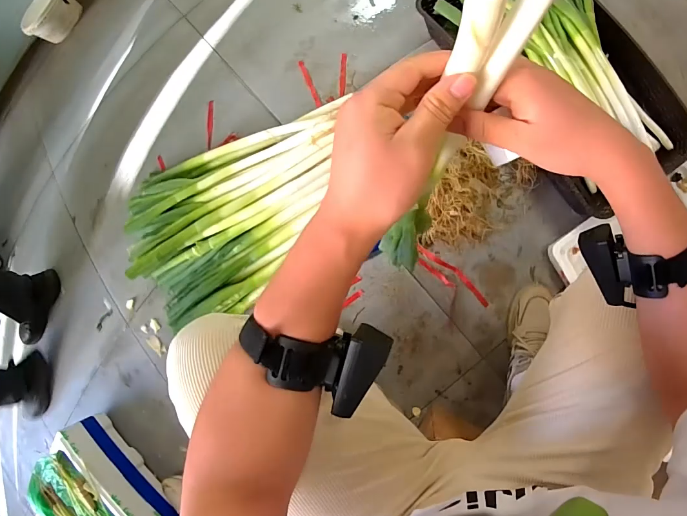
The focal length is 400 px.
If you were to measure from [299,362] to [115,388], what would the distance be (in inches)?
36.22

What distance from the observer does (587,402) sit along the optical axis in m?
0.337

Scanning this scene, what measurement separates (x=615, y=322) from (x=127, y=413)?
3.564ft

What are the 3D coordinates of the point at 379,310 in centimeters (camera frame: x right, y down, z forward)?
(7.3, 10.5, 79.5)

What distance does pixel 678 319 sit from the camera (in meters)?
0.217

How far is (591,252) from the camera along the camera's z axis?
29.0cm

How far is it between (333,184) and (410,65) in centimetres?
9.2

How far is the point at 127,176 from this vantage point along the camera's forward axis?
0.935 meters

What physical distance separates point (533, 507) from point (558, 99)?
0.365m

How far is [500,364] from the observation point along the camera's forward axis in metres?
0.731

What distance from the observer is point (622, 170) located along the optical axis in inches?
8.79

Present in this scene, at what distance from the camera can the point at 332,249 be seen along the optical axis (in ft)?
0.833

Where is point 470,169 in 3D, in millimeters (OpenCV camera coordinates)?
(236, -174, 724)

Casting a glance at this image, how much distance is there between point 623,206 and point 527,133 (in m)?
0.090

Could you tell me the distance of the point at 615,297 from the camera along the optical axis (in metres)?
0.292

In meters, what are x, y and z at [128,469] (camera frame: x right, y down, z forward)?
(-0.559, 0.474, 0.770)

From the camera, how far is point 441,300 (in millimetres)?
766
